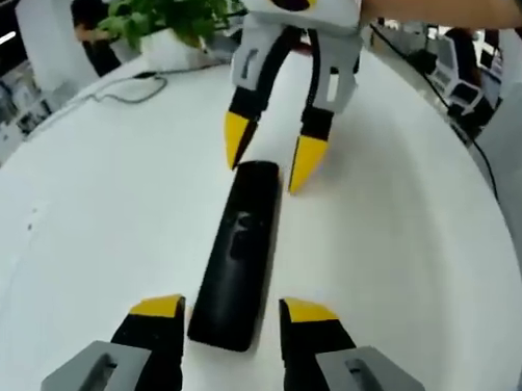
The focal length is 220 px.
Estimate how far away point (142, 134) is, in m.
0.312
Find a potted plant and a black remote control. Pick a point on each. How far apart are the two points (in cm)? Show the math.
Potted plant: pixel (166, 19), depth ≈ 37.8 cm
Black remote control: pixel (227, 309), depth ≈ 11.9 cm
Gap across the image ≈ 48.2 cm
Depth gap = 37.8 - 11.9 = 25.9 cm
Distance = √(gap across the image² + depth gap²) = √(48.2² + 25.9²) = 54.7 cm
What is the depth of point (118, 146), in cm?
30.5
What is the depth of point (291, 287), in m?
0.135
